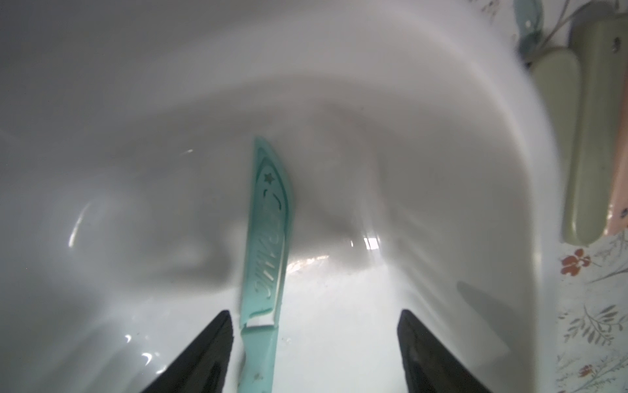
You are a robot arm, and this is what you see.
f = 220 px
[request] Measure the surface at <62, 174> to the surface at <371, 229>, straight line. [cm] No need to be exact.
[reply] about 13 centimeters
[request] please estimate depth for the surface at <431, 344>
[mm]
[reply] about 73 millimeters
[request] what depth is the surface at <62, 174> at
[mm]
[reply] about 85 millimeters
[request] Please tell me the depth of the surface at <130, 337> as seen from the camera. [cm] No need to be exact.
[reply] about 11 centimeters
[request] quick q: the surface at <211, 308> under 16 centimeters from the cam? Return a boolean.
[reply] true
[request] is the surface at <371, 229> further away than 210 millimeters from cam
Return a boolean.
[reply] false
